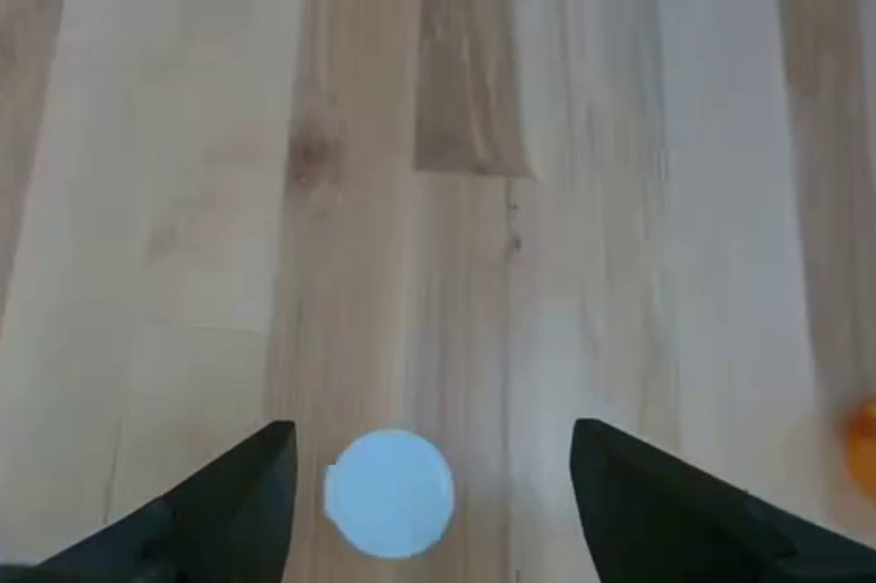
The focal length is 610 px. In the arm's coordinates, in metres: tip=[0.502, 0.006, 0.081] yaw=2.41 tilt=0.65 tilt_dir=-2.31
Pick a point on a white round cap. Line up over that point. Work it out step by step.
White round cap: at (391, 484)
Where the gripper would land: (404, 455)
Gap right in the image ~ -0.002 m
Gap up in the image ~ -0.006 m
Image right, in the arm's axes = (cos(yaw), sin(yaw)) = (cos(2.41), sin(2.41)) = (-0.744, 0.668)
Image up, in the arm's axes = (-sin(yaw), cos(yaw)) = (-0.668, -0.744)
Move = gap right * image right + gap up * image up = -0.002 * (-0.744, 0.668) + (-0.006) * (-0.668, -0.744) = (0.005, 0.003) m
New position = tip + move = (0.502, 0.006) + (0.005, 0.003) = (0.507, 0.009) m
Length of the move = sqrt(0.005**2 + 0.003**2) = 0.006 m
Lined up before the move (within 0.02 m)? 0.006 < 0.02, so yes
